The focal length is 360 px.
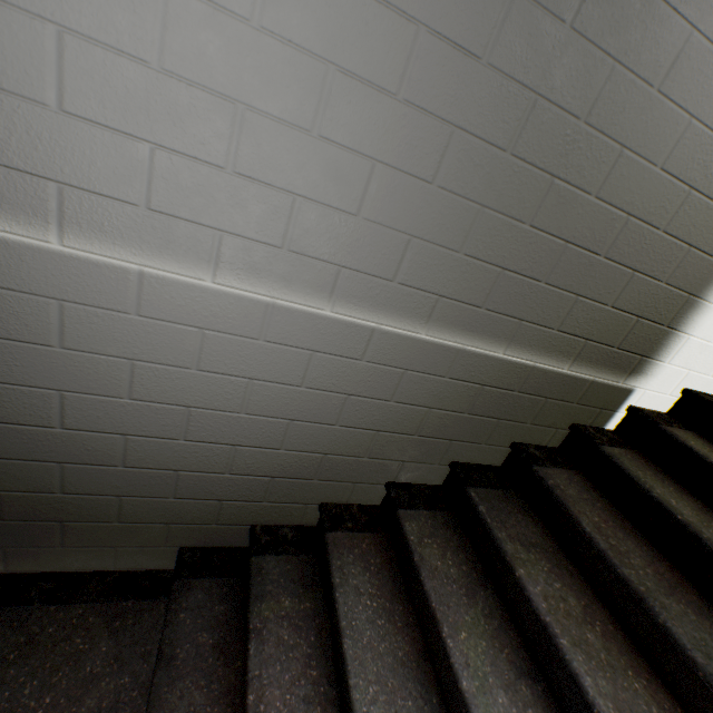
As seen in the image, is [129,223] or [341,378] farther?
[341,378]

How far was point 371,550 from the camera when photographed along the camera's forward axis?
1.63m

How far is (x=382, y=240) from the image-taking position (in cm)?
119

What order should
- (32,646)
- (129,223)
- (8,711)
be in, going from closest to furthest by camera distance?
1. (129,223)
2. (8,711)
3. (32,646)

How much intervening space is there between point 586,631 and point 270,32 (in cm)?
205

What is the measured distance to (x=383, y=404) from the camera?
5.10 ft

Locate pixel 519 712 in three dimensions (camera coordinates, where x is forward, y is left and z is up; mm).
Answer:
(1108, -507, -1107)

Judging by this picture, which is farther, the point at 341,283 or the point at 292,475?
the point at 292,475

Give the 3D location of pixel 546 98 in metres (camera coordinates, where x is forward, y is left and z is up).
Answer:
(1.09, -0.58, 0.79)

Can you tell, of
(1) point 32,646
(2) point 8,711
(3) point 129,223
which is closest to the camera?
(3) point 129,223

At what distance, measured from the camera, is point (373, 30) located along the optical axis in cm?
92

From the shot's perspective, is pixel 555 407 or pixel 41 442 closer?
pixel 41 442

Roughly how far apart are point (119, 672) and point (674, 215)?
2.82 metres

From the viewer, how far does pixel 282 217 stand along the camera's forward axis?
109 cm

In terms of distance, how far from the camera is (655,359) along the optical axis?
5.95ft

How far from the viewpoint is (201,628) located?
146 cm

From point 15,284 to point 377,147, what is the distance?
1.12 m

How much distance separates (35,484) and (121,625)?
0.72m

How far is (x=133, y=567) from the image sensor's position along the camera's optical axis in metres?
1.71

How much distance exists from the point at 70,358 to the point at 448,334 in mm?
1335

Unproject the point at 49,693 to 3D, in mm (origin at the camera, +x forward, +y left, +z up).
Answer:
(1286, 1107, -1216)

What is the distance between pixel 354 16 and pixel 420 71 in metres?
0.21

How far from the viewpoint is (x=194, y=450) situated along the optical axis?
1.45 metres
